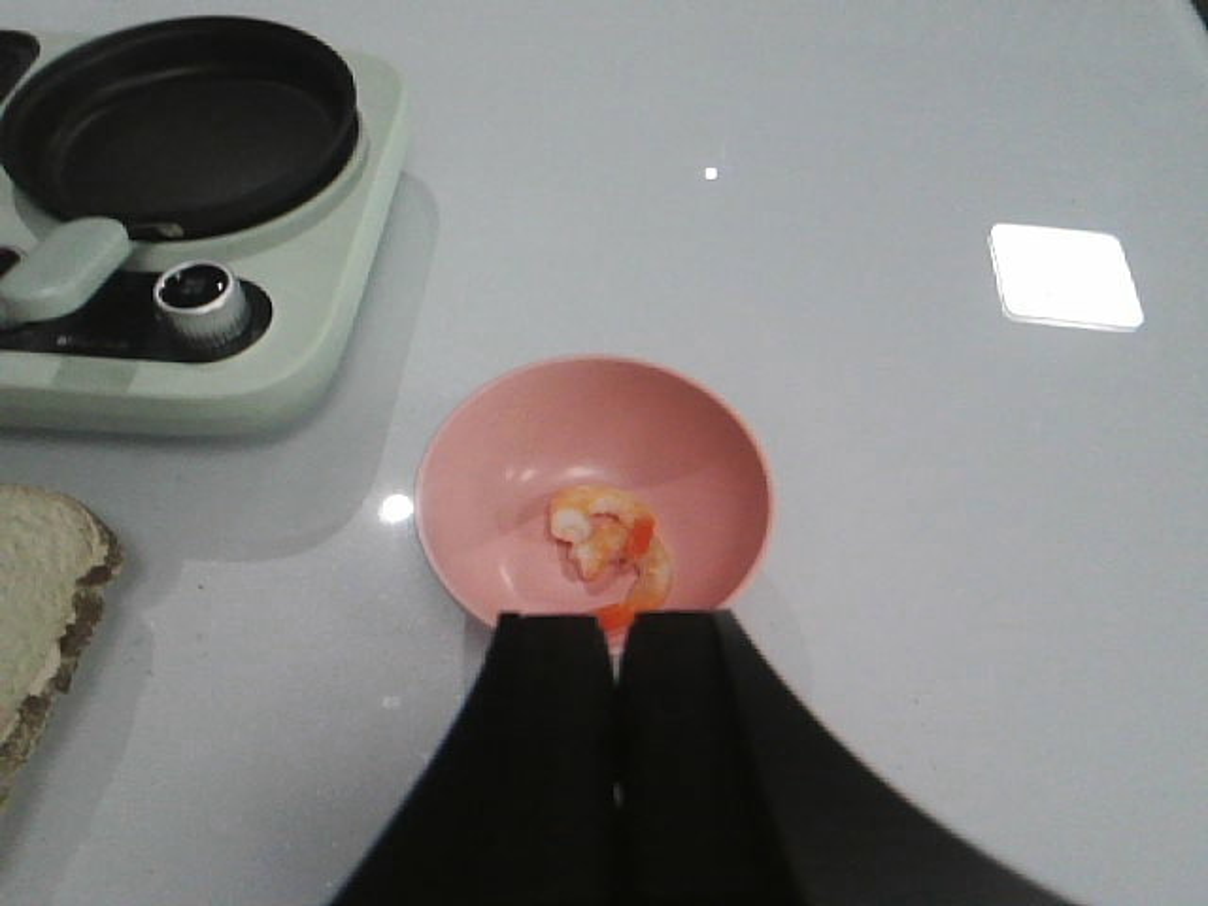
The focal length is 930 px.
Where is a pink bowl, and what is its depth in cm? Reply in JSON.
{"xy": [593, 419], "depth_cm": 39.6}
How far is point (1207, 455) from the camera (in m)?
0.440
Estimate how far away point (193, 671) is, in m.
0.365
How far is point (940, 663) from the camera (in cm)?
37.2
